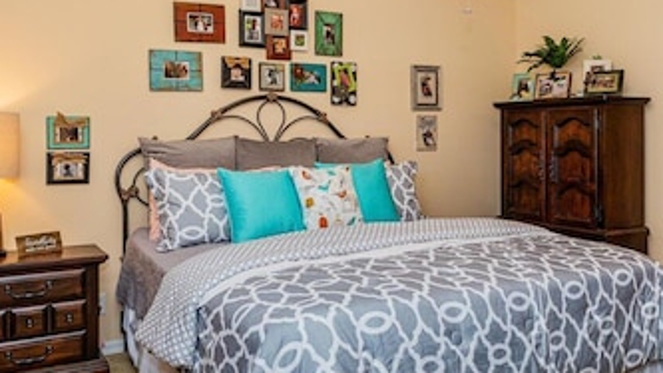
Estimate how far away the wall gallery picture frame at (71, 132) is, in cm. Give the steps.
Edges: (45, 132), (90, 132)
Real size ≈ 25.4 cm
Size in the image = 90 - 45 = 45 px
Focal length ≈ 610 px
Distance = focal length * real size / size in the image = 610 * 25.4 / 45 = 344.3 cm
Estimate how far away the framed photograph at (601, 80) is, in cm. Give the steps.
Edges: (583, 81), (623, 81)
Real size ≈ 27.6 cm
Size in the image = 623 - 583 = 40 px
Distance = focal length * real size / size in the image = 610 * 27.6 / 40 = 420.9 cm
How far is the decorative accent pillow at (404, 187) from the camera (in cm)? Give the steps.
Edges: (401, 161), (407, 221)
Real size ≈ 35.3 cm
Size in the image = sqrt((407 - 401)^2 + (221 - 161)^2) = 60 px
Distance = focal length * real size / size in the image = 610 * 35.3 / 60 = 358.9 cm
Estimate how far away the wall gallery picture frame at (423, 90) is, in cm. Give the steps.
Edges: (425, 65), (425, 110)
Real size ≈ 34.9 cm
Size in the image = 110 - 65 = 45 px
Distance = focal length * real size / size in the image = 610 * 34.9 / 45 = 473.1 cm
